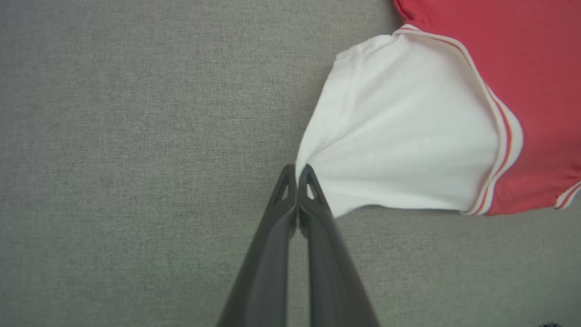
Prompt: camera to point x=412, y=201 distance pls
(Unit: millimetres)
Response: 159

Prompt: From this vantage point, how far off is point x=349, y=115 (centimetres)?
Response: 14.4

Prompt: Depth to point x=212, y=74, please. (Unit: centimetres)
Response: 15.9

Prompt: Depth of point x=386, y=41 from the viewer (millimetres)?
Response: 163

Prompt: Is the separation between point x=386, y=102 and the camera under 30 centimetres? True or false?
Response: true

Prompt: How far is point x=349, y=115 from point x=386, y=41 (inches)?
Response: 2.9

